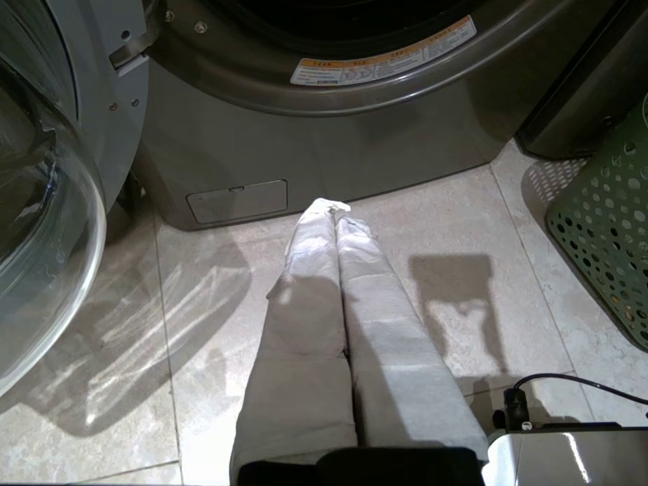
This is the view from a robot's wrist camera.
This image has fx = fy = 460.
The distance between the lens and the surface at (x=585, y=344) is 79.2 centimeters.
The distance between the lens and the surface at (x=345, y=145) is 67.4 centimeters.
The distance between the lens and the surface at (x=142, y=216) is 82.6 centimeters.
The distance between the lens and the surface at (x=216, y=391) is 72.1 centimeters.
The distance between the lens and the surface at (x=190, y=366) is 73.3 centimeters.
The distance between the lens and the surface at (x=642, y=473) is 48.7 centimeters.
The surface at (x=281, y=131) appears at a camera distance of 59.8 centimeters.
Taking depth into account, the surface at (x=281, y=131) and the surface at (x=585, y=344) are 62.0 centimeters apart.
